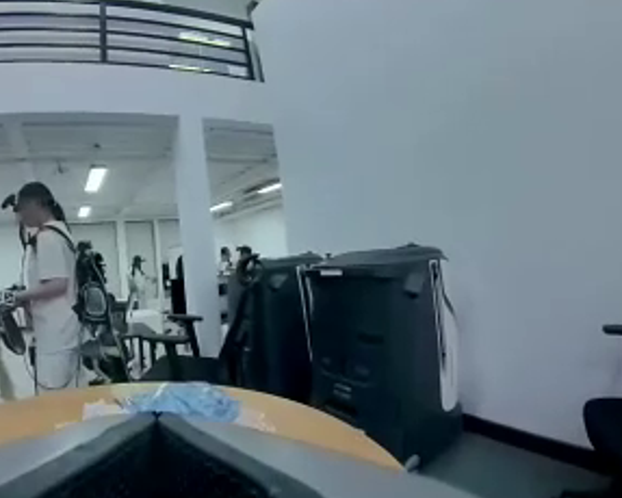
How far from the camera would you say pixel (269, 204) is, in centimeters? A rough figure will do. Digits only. 569
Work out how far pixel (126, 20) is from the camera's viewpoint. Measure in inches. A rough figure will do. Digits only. 85
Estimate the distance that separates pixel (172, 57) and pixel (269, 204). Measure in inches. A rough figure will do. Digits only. 133
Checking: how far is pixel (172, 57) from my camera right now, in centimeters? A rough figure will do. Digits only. 246
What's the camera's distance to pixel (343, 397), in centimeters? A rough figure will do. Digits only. 154
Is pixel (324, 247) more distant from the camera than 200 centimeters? yes
